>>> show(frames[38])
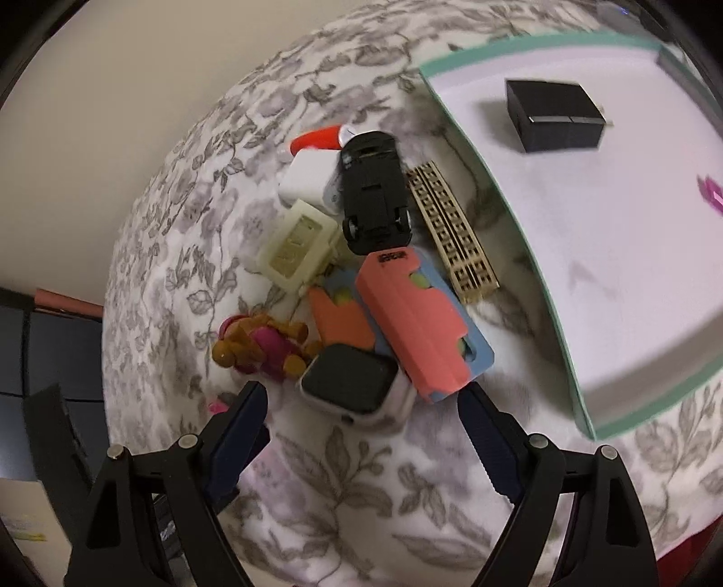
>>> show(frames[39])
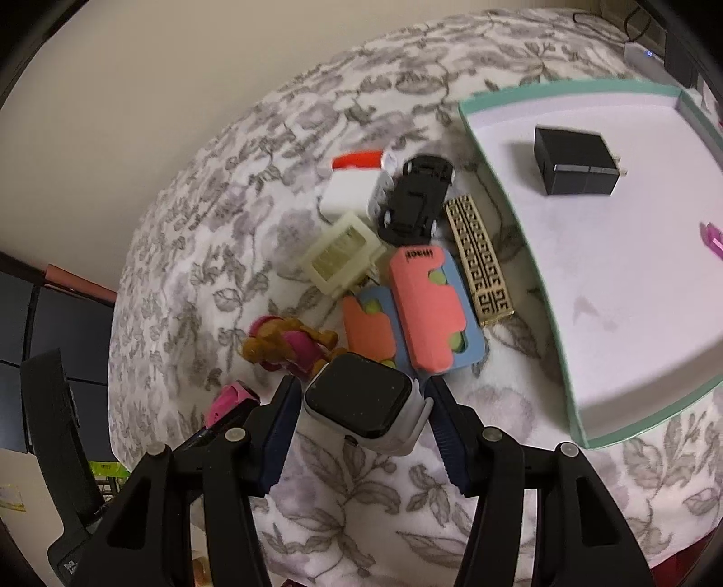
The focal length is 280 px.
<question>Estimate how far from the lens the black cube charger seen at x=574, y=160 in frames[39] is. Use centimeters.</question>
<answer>Maybe 10.7 centimeters.</answer>
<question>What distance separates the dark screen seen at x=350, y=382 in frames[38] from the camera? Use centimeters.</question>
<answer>That's 11.2 centimeters.</answer>
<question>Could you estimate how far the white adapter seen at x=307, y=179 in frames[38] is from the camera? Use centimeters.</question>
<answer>15.9 centimeters from the camera.</answer>
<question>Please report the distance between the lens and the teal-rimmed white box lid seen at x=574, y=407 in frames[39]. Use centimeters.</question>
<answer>Maybe 8.9 centimeters.</answer>
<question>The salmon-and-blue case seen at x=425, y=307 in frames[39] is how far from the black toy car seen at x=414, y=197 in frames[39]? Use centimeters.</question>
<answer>Somewhere around 7.1 centimeters.</answer>
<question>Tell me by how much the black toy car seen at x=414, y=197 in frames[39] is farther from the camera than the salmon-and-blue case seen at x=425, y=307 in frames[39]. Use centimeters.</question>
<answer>My estimate is 2.1 centimeters.</answer>
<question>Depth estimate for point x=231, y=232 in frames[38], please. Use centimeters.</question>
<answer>About 23.3 centimeters from the camera.</answer>
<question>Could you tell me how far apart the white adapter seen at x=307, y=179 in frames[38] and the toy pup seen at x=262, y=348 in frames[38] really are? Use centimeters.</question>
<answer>Just about 10.7 centimeters.</answer>
